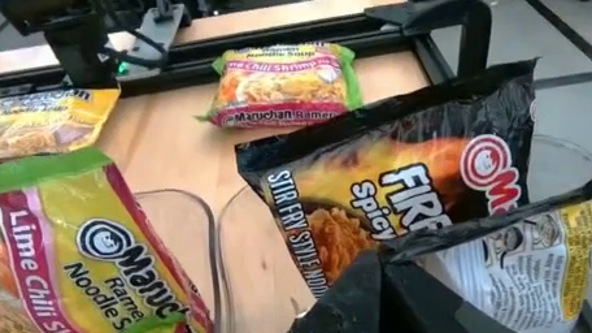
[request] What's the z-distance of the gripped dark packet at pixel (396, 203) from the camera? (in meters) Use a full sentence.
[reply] The gripped dark packet at pixel (396, 203) appears at a camera distance of 0.170 metres.
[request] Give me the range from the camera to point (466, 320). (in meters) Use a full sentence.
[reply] Point (466, 320) has a depth from the camera of 0.063 metres.
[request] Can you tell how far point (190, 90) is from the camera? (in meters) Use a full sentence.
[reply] Looking through the camera, point (190, 90) is about 0.487 metres away.
